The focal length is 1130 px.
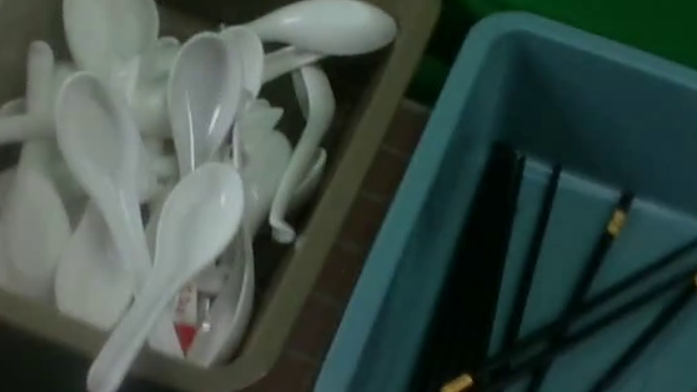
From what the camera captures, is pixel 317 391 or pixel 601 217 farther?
pixel 601 217

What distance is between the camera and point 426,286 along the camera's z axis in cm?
63.1

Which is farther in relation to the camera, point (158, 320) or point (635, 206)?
point (635, 206)

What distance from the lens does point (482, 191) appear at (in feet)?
2.236

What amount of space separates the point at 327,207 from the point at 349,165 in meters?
0.027

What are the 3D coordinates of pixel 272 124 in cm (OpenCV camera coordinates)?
(-4.3, -4.1, 63.7)

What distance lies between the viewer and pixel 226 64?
60.5 cm

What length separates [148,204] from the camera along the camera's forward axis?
59.4 centimetres

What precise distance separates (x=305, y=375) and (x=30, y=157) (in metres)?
0.186

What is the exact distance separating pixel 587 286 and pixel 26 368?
31.5 cm

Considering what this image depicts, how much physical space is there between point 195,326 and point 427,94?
22.9cm

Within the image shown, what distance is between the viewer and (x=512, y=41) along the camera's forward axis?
635 mm

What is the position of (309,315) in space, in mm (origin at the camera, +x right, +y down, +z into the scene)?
(-22, 66, 631)

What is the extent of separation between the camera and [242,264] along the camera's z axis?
0.577 meters

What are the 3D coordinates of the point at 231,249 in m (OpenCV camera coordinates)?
(-0.060, 0.027, 0.583)

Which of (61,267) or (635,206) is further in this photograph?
(635,206)

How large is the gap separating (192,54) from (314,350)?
173 mm

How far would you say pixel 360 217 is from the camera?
2.148ft

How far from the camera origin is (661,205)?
69.7cm

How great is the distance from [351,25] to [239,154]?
100 mm

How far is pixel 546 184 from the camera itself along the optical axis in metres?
0.698
